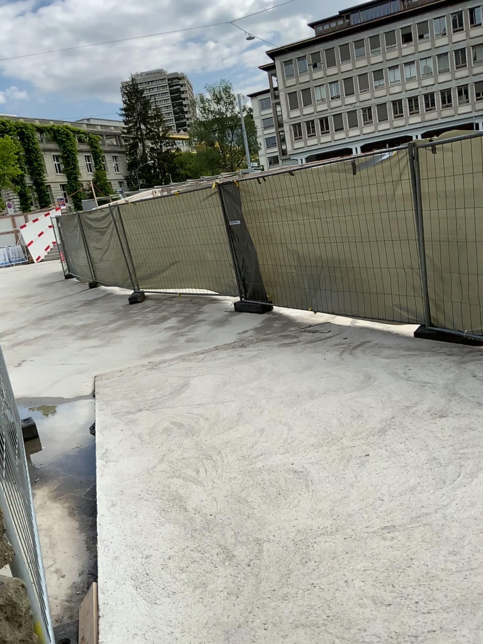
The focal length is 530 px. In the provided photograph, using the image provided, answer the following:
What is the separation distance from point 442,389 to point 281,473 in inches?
59.5

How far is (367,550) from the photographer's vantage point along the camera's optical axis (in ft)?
7.15

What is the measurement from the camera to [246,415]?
4.03 meters

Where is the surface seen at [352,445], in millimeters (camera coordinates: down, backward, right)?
(748, -3199, 656)

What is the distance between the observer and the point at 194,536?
2.49m

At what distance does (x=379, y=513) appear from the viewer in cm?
244

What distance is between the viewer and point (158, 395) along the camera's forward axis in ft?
16.4

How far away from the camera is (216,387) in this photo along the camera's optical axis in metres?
4.87

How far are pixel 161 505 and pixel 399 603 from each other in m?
1.38

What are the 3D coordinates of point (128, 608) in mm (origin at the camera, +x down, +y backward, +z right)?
(1112, -2061, -440)

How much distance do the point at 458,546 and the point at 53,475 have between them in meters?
2.86

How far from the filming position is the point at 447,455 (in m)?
2.88

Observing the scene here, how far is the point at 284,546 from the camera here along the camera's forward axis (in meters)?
2.30

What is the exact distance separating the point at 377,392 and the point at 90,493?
2.17m

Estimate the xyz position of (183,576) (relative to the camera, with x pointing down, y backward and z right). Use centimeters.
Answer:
(105, -220, -24)

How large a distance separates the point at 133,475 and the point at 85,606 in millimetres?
1085

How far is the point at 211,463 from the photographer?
3291 millimetres
